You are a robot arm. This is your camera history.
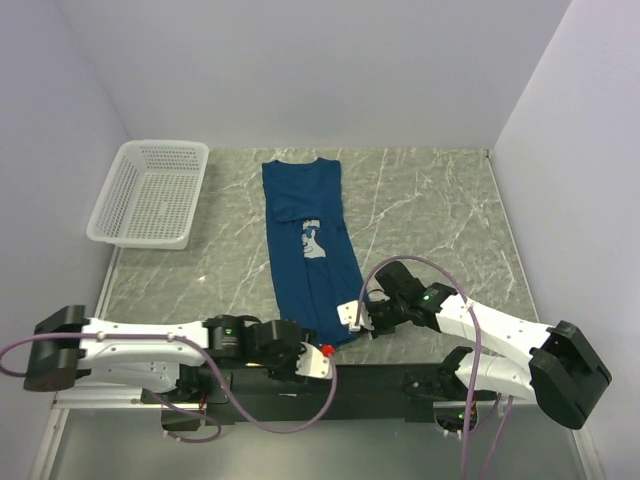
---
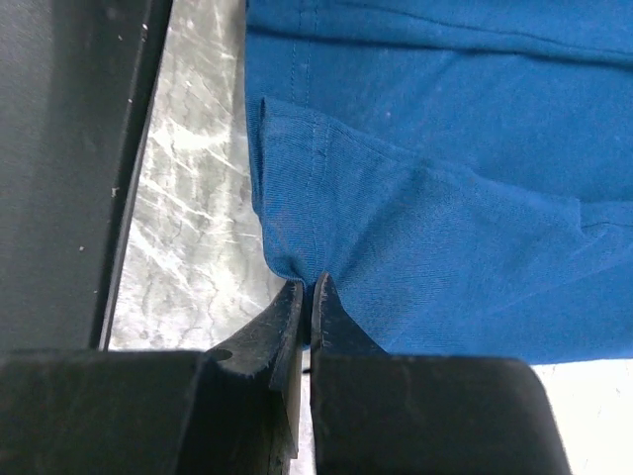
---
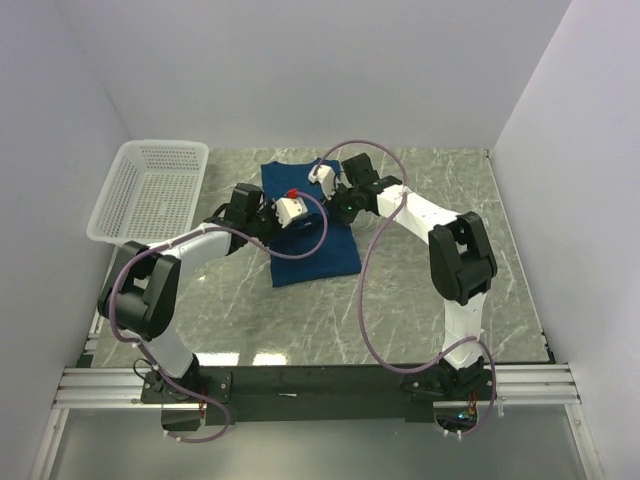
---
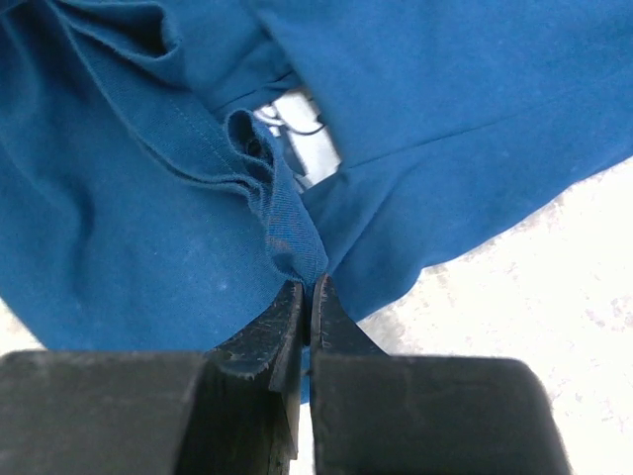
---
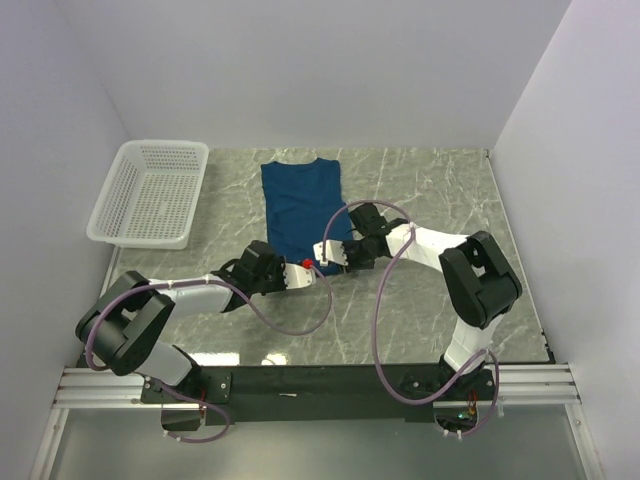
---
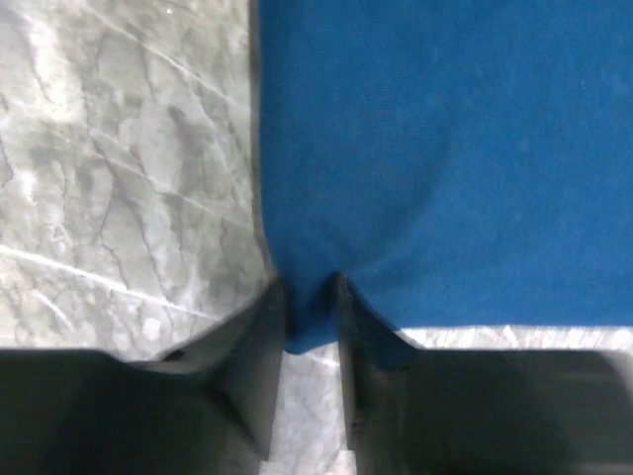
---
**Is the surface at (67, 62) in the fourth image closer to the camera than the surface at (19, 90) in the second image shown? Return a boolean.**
False

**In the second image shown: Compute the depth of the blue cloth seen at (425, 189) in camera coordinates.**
About 16.1 cm.

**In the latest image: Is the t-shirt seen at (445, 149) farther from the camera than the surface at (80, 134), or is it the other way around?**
The t-shirt seen at (445, 149).

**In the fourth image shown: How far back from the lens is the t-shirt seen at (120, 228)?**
About 18.5 cm.

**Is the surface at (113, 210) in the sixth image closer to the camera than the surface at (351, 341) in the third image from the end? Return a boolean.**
False

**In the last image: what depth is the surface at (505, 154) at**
About 14.5 cm.

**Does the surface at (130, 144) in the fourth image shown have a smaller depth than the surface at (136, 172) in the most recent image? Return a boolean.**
False

